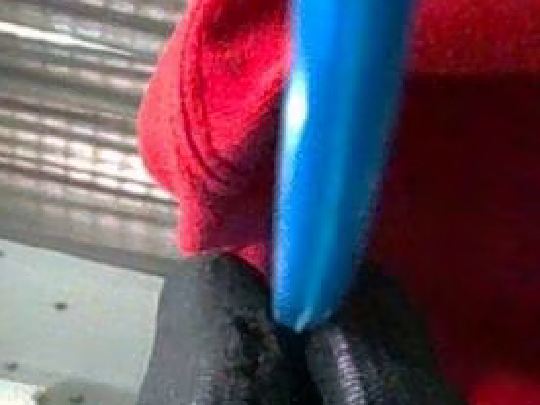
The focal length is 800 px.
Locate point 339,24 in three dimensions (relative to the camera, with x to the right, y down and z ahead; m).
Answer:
(0.005, -0.013, 0.057)

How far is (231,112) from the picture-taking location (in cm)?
7.9

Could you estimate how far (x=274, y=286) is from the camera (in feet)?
0.249

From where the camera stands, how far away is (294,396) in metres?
0.070

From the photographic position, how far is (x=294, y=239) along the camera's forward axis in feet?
0.227

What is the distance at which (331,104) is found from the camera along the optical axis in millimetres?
60

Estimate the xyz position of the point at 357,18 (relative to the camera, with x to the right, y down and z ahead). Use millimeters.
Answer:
(6, -13, 56)

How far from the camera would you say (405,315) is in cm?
7.5

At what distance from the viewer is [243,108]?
0.258ft

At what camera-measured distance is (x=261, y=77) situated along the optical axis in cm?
7.7

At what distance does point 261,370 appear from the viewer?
0.223ft
